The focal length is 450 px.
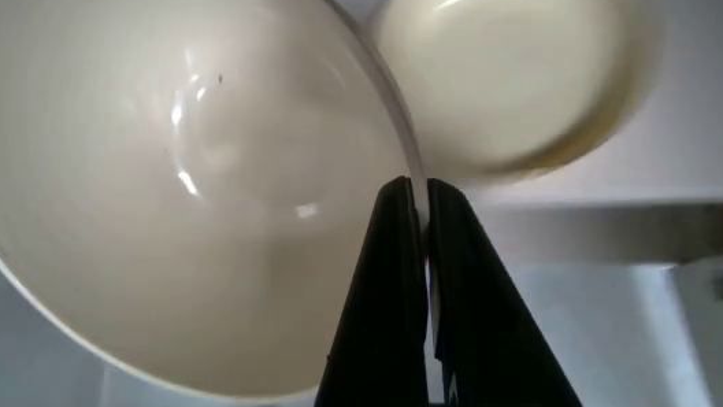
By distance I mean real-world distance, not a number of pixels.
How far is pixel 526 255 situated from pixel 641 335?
206mm

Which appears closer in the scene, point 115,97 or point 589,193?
point 115,97

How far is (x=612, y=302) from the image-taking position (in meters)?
0.572

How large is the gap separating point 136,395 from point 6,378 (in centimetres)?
18.6

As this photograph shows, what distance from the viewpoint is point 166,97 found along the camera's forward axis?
0.599 ft

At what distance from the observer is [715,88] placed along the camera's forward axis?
22.0 centimetres

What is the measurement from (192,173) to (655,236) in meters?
0.482

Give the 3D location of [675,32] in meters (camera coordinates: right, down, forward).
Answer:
(0.169, -0.092, 0.229)

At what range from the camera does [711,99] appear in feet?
0.721

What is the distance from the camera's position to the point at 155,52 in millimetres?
173

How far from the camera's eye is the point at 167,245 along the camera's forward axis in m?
0.187

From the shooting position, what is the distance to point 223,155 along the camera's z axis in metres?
0.187

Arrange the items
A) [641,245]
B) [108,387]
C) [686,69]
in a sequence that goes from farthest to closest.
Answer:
[108,387], [641,245], [686,69]

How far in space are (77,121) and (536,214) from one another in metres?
0.458

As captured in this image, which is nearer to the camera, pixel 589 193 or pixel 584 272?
pixel 589 193

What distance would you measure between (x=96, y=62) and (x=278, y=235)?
0.092 meters

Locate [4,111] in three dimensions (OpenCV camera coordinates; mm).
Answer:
(-122, -32, 160)

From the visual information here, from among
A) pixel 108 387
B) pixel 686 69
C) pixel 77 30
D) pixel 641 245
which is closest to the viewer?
pixel 77 30

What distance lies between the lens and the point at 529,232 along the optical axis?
508 mm

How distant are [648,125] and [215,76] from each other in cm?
21.4

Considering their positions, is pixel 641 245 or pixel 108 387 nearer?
pixel 641 245

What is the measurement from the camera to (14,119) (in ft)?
0.534

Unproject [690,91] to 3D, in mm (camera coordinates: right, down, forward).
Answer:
(173, -59, 223)
